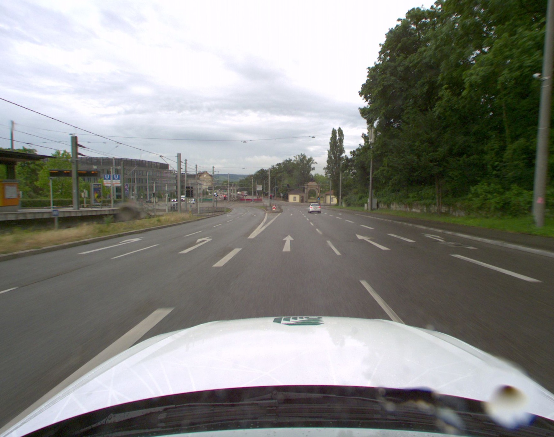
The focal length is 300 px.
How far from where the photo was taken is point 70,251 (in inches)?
417

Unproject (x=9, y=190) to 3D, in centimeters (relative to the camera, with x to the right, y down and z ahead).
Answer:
(-1610, -172, 1910)

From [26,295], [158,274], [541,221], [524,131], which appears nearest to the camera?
[26,295]

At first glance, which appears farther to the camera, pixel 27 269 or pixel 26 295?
pixel 27 269

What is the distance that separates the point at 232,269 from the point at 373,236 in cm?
741

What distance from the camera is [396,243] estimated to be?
10377mm

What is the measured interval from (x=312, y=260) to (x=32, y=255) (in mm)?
8731

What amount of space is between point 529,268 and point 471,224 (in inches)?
435

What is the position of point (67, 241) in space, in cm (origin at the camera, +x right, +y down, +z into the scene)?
(-799, 85, 1208)

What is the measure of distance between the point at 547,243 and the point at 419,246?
3733 mm

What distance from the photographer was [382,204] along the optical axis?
133 ft

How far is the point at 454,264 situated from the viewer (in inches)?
265

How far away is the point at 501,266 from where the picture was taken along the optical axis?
651cm

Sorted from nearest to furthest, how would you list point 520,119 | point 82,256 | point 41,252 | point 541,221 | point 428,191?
point 82,256, point 41,252, point 541,221, point 520,119, point 428,191

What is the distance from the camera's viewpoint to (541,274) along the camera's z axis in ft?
18.8

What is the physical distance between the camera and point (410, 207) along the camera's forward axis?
30610mm

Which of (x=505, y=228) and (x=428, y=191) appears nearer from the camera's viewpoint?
(x=505, y=228)

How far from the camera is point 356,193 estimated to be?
2406 inches

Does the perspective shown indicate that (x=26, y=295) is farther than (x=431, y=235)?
No

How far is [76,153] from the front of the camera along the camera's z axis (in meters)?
25.3

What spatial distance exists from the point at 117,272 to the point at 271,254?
382cm

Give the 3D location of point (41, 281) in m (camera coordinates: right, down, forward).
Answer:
(-4.68, 1.23, 6.38)

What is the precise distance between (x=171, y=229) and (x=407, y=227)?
537 inches
